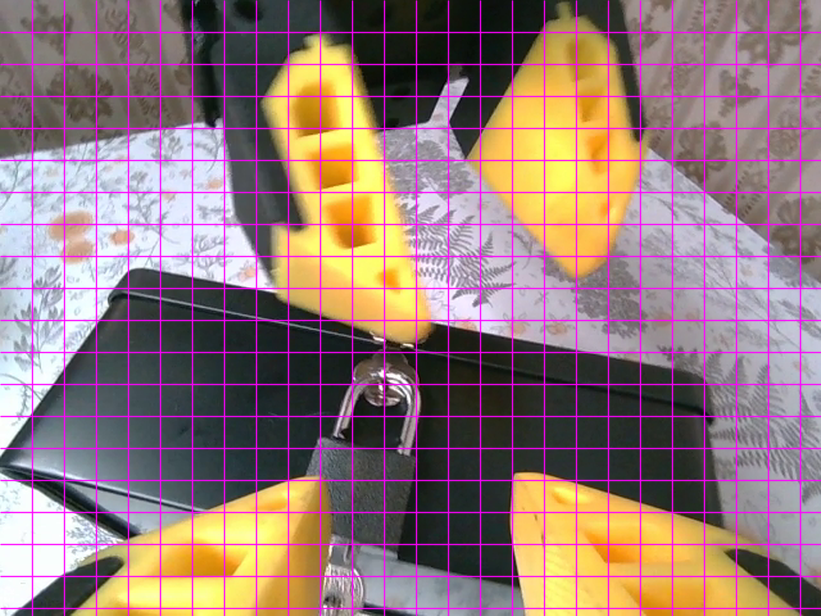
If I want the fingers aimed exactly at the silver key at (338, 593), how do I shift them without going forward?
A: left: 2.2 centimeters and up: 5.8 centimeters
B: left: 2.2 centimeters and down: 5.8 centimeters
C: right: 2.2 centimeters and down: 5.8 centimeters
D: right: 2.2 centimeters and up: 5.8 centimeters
B
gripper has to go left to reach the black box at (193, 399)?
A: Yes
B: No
A
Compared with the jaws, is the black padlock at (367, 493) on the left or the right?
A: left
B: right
A
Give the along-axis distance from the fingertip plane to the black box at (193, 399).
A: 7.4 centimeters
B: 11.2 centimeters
A
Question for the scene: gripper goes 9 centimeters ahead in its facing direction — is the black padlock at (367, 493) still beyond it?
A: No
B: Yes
A
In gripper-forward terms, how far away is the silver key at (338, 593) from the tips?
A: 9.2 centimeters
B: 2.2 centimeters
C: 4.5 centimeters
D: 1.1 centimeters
B
